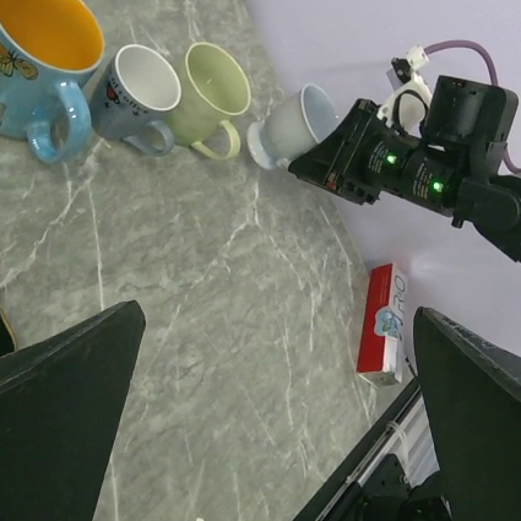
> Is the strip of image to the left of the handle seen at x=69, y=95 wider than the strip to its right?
No
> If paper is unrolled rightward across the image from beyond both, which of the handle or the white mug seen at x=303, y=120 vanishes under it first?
The handle
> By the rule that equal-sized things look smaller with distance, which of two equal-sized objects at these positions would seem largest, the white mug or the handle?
The handle
